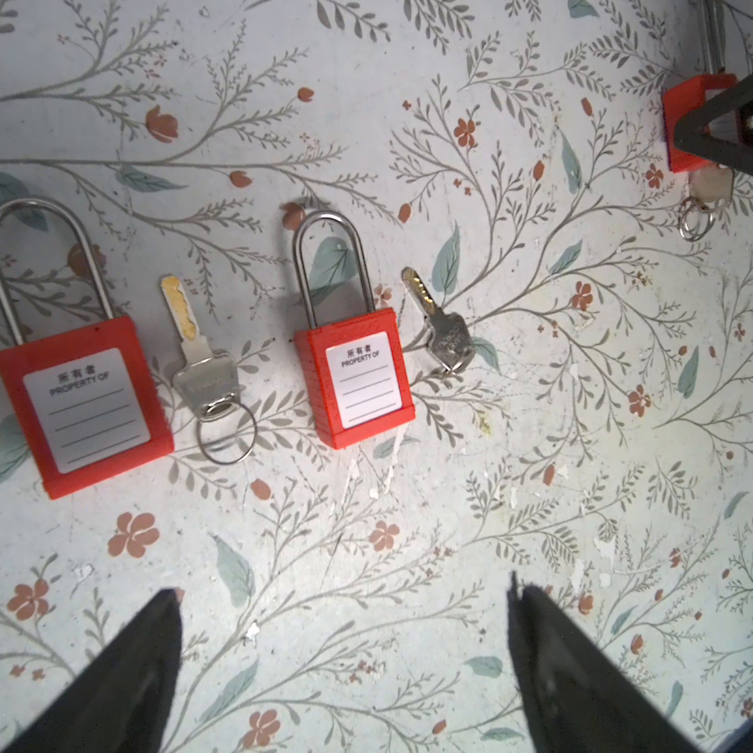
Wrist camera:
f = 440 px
Would sliding the key at pixel (452, 349) rightward in the image start closing the horizontal gap to the unlatched padlock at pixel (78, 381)?
No.
Moving from the unlatched padlock to the key at pixel (452, 349), does the horizontal pixel coordinate increase?
Yes.
After a quarter turn clockwise of the image, which of the steel shackle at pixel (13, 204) or the key at pixel (452, 349) lies closer to the right edge?
The steel shackle.
